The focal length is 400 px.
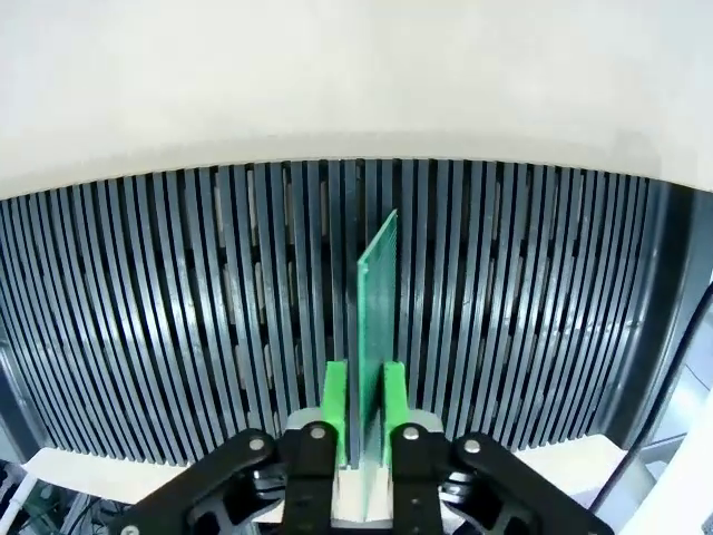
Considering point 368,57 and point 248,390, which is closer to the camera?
point 368,57

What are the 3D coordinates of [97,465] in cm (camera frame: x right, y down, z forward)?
(-20.3, 14.7, 24.1)

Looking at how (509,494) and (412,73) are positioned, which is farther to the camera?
(412,73)

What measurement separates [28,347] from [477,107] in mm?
293

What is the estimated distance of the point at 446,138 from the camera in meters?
0.183

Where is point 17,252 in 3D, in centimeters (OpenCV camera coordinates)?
(-19.1, -1.4, 16.5)

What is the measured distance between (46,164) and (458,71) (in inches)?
8.94

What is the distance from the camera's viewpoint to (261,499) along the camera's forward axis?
9.6 cm

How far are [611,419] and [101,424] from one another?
0.339m

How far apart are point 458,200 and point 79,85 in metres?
0.205

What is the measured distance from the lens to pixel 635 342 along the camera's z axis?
207mm

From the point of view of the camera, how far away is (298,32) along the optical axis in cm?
16.1

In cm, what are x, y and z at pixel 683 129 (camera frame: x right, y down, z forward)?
(21.5, -9.8, 18.5)

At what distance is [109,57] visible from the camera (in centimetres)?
15.4

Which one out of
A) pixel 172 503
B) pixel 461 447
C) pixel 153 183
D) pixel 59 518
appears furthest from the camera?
pixel 59 518

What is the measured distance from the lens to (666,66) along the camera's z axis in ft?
0.556

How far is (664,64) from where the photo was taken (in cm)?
16.9

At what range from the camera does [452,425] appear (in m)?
0.215

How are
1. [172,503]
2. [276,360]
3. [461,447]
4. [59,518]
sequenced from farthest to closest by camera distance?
[59,518], [276,360], [461,447], [172,503]

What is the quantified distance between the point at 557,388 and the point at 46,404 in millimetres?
330

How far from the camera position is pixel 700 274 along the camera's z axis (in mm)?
170

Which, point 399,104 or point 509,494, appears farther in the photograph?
point 399,104

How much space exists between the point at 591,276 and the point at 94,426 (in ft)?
1.035
